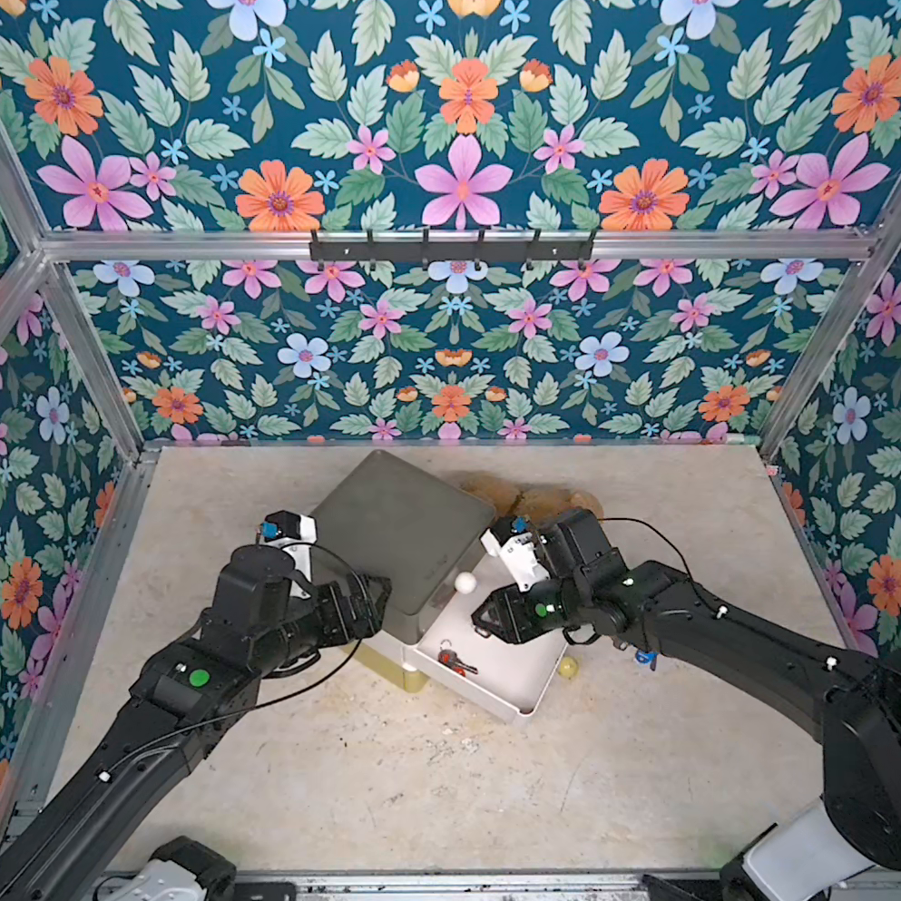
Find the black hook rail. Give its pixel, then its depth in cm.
(371, 249), 94.0 cm
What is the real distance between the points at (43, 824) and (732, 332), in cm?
112.2
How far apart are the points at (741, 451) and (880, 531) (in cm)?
30.4
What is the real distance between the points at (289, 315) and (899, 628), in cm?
102.0
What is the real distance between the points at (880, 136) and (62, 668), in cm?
135.3
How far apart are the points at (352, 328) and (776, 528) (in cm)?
78.3
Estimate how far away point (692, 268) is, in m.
1.001
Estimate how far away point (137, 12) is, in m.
0.745
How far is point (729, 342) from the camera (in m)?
1.108
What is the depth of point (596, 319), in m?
1.074
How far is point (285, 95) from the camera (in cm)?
81.2
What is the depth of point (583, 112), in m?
0.828
